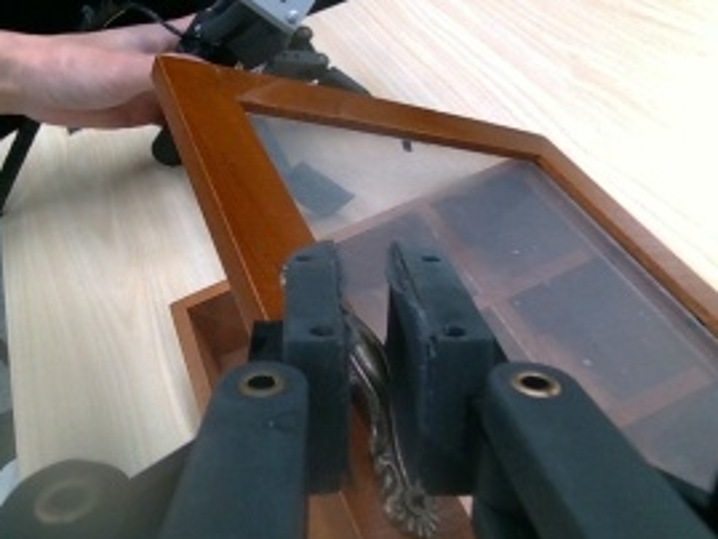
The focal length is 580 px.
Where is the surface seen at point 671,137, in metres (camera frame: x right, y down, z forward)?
(0.190, -0.081, 0.368)

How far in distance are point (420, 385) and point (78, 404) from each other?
0.901 ft

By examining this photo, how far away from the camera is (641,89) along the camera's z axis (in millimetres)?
398

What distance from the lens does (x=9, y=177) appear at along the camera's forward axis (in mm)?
384

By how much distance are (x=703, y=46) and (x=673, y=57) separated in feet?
0.073

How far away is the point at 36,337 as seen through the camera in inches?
12.94

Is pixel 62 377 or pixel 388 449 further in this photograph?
pixel 62 377

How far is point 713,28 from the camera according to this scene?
16.85 inches

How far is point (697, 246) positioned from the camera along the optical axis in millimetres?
319

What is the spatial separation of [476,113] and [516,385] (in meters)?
0.362

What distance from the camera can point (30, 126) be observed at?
0.371m

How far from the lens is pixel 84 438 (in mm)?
288

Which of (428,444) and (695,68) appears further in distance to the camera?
(695,68)

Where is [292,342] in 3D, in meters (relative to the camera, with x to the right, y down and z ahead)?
(-0.009, 0.010, 0.078)

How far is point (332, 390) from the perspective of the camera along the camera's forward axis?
0.263 ft

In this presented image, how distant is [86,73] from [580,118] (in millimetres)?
304

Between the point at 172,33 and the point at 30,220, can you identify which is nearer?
the point at 172,33
